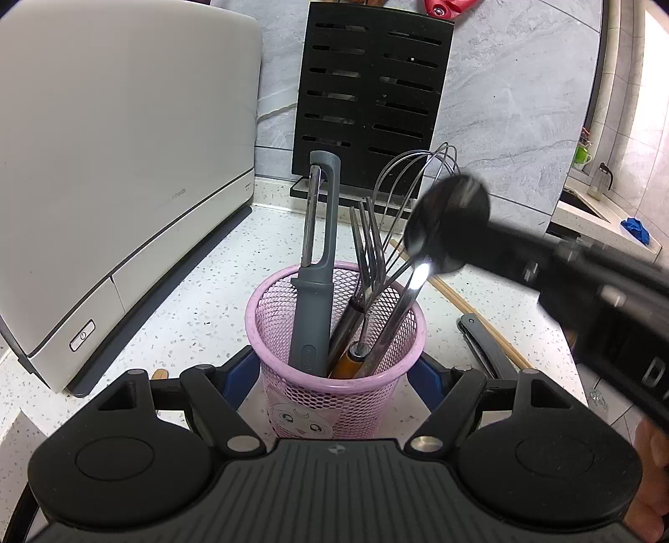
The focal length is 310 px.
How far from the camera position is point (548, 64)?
0.255 meters

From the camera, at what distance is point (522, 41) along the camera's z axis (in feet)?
0.819

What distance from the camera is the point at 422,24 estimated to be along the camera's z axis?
239mm

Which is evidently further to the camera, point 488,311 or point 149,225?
point 488,311

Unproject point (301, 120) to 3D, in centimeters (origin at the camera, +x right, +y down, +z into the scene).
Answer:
(-4.1, -18.6, 33.3)

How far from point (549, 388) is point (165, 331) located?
272 mm

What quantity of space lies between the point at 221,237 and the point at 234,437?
341 millimetres

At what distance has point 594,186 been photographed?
3.717 feet

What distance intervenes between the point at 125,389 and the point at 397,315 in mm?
117

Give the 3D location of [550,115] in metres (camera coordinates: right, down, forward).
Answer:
(0.281, -0.214, 0.297)

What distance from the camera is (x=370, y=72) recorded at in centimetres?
28.7

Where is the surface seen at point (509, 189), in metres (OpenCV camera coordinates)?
(0.240, -0.124, 0.372)

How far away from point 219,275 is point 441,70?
1.064ft

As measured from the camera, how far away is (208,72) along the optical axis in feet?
0.767

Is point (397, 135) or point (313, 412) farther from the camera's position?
point (397, 135)

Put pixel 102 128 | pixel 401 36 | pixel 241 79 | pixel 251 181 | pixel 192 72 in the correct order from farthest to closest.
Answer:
1. pixel 251 181
2. pixel 241 79
3. pixel 401 36
4. pixel 192 72
5. pixel 102 128

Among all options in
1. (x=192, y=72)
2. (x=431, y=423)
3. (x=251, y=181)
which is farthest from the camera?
(x=251, y=181)

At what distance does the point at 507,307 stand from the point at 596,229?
84.7 centimetres

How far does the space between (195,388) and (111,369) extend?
18.8 cm

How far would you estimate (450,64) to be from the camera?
298 millimetres

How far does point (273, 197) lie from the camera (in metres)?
0.443

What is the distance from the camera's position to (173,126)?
0.721 ft

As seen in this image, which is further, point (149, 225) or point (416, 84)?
point (416, 84)
